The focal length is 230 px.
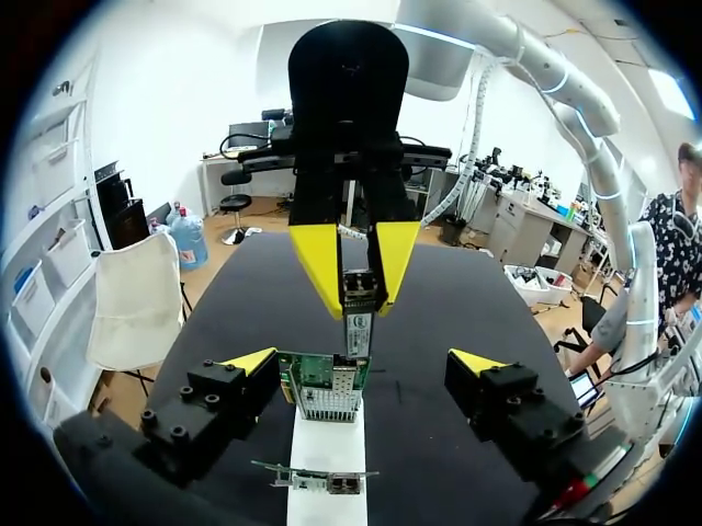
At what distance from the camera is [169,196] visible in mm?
1599

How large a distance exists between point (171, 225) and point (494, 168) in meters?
2.742

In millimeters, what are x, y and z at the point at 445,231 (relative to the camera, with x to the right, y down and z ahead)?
(876, -380, 2279)

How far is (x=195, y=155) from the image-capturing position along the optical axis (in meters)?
1.828

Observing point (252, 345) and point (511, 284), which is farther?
point (511, 284)

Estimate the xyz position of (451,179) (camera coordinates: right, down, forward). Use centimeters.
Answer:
(107.5, -107.0, 248.2)

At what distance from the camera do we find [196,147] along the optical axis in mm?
1802

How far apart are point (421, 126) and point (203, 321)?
2900mm

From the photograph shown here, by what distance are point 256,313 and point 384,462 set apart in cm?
29.4

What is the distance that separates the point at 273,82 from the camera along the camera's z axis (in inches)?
80.68

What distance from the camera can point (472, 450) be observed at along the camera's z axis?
195 mm

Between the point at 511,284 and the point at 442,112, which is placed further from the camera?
the point at 442,112

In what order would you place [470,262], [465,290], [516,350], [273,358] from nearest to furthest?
[273,358], [516,350], [465,290], [470,262]

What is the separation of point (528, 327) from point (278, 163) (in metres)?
0.508

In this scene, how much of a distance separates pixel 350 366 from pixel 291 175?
117.27 inches

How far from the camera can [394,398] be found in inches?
10.32

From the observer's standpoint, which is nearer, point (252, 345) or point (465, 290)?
point (252, 345)

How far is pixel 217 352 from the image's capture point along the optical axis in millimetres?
276

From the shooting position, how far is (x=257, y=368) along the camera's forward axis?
0.259ft

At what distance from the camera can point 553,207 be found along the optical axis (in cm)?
182.4

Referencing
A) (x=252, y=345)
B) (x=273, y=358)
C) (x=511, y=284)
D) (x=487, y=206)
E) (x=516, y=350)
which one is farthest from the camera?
(x=487, y=206)

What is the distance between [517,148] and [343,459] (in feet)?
11.356

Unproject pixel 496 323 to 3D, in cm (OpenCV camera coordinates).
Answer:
(26.1, 10.8, 38.5)
